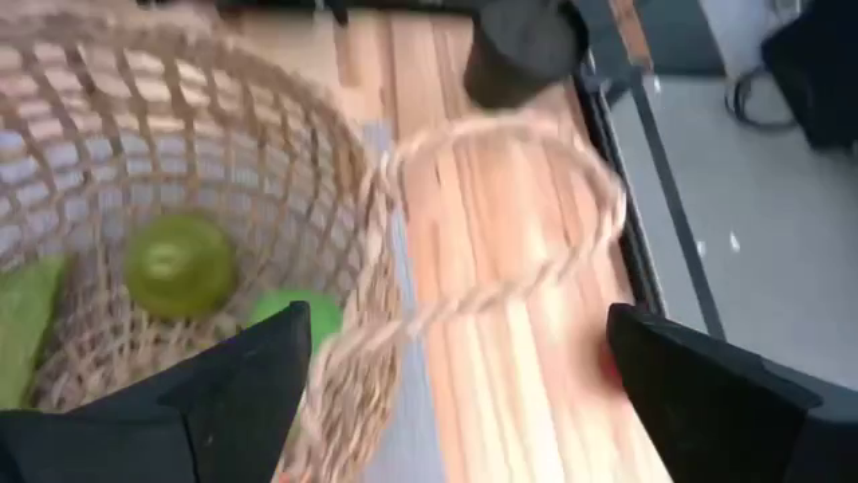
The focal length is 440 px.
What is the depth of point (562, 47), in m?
0.447
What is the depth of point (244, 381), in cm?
7.2
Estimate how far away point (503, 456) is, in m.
0.397
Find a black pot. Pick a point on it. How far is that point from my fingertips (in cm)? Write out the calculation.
Where the fingertips would meet: at (469, 319), depth ≈ 10.9 cm
Black pot: at (531, 35), depth ≈ 44.0 cm
Ahead = object depth − fingertip depth = 44.0 − 10.9 = 33.1 cm
Right of the fingertips ≈ 9.6 cm
Down from the fingertips ≈ -23.2 cm
Distance = √(ahead² + right² + down²) = √(33.1² + 9.6² + (-23.2)²) = 41.5 cm
